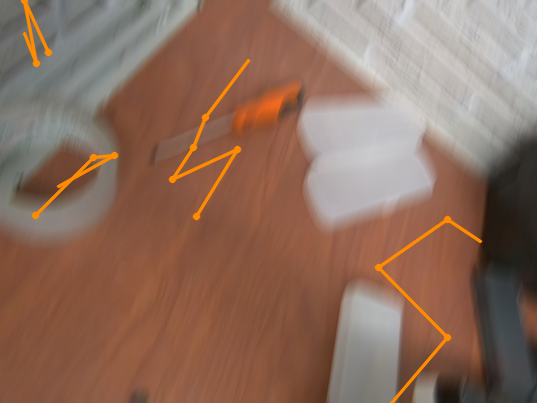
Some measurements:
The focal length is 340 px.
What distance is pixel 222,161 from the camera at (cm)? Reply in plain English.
That's 39.2cm.

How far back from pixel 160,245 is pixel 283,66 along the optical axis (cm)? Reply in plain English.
Approximately 15.3cm.

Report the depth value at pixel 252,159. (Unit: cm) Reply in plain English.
It's about 40.7cm away.

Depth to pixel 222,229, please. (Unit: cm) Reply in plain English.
36.2cm.

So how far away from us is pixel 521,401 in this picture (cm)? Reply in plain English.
It's about 38.1cm away.

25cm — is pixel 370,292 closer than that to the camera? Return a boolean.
false

